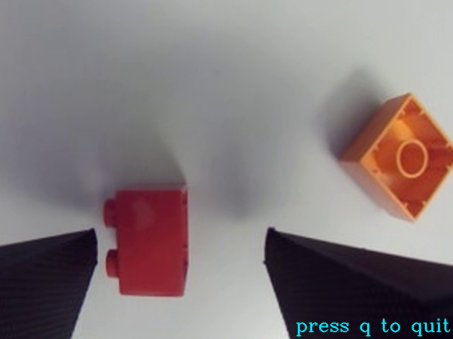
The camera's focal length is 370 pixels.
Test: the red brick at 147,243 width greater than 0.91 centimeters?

yes

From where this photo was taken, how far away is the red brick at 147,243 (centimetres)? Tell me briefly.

Close to 10.2 centimeters.

